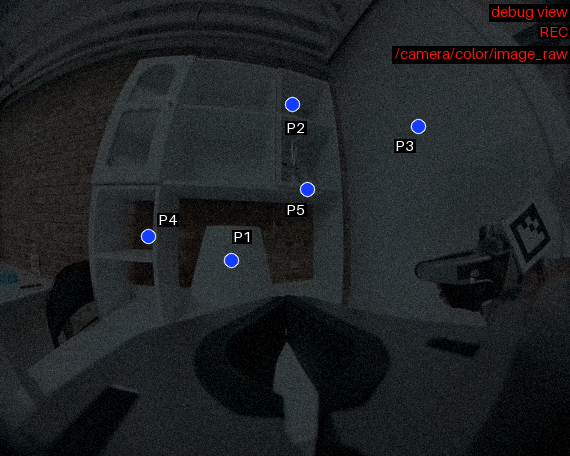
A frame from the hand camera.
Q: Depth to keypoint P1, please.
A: 33 centimetres
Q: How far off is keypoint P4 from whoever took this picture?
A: 66 centimetres
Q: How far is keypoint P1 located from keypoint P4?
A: 66 centimetres
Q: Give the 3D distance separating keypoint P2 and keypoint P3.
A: 70 centimetres
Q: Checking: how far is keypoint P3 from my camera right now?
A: 53 centimetres
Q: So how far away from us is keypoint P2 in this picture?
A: 80 centimetres
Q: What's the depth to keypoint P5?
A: 59 centimetres
